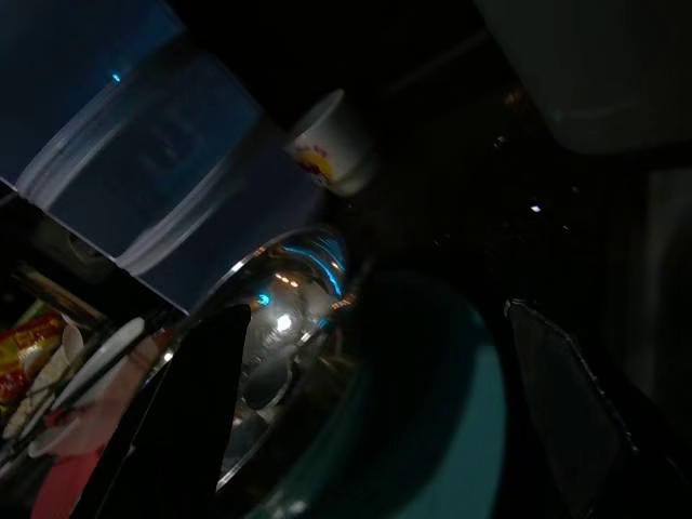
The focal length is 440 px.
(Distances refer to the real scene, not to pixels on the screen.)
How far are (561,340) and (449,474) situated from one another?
93 mm

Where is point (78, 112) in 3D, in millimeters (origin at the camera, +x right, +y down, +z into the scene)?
(-238, -125, 390)

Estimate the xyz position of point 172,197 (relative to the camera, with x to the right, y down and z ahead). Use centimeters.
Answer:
(-17.3, -5.6, 43.9)

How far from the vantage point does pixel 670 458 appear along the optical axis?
60mm

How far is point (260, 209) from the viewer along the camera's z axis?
0.463 meters

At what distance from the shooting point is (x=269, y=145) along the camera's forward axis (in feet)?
1.532

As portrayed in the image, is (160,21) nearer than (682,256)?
No

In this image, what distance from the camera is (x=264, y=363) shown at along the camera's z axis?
9.11 inches

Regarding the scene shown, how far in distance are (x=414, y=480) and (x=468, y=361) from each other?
4.9 cm

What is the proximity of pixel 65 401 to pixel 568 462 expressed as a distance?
1.695 feet

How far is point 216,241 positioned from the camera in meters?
0.452

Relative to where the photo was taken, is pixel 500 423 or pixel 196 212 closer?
pixel 500 423

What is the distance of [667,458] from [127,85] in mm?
449

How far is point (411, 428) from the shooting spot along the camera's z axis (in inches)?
6.43

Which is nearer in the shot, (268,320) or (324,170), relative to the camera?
(268,320)

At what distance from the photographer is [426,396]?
0.170 m

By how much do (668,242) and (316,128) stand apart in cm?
32.5

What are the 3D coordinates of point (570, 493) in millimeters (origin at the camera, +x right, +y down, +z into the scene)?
(39, 42, 75)

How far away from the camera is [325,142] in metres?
0.446

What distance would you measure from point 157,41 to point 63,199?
182 millimetres

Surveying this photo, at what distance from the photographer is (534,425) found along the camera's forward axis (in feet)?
0.294

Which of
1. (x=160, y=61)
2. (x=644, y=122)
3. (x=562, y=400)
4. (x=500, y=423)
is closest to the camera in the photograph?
(x=562, y=400)

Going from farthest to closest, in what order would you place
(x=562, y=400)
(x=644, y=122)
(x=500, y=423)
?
(x=644, y=122), (x=500, y=423), (x=562, y=400)
